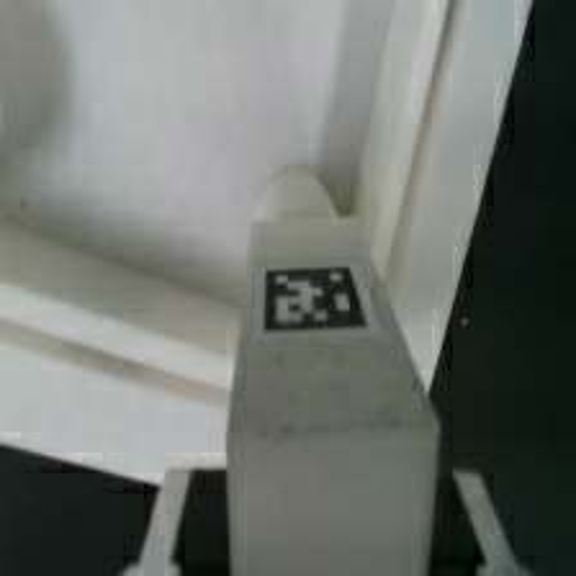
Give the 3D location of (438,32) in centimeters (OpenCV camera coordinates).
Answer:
(4.2, -4.1, 11.7)

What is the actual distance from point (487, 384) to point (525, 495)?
0.158ft

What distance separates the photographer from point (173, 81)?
13.5cm

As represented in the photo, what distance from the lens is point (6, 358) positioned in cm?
12.2

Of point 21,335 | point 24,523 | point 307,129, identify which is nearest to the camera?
point 21,335

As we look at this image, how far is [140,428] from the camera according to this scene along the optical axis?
0.13m

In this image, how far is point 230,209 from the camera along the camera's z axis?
147mm

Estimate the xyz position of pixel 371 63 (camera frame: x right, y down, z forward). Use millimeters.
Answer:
(28, -43, 142)

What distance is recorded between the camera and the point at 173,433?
136 mm

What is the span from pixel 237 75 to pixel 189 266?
4.3 cm

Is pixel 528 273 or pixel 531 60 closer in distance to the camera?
pixel 531 60

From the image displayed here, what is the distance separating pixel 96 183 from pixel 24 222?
2.5cm

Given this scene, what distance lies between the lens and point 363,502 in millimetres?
61

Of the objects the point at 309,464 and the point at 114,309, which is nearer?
the point at 309,464

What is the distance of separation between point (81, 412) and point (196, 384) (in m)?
0.04

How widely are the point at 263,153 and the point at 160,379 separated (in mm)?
56

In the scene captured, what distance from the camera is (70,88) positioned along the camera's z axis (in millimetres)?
131

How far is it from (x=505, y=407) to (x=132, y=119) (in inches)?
6.79

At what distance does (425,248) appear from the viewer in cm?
13.1

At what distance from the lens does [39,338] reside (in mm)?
123

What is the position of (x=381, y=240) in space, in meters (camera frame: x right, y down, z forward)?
(0.029, -0.008, 0.129)

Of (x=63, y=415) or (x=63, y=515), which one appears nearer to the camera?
(x=63, y=415)

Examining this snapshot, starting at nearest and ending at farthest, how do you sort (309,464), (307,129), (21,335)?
(309,464) < (21,335) < (307,129)
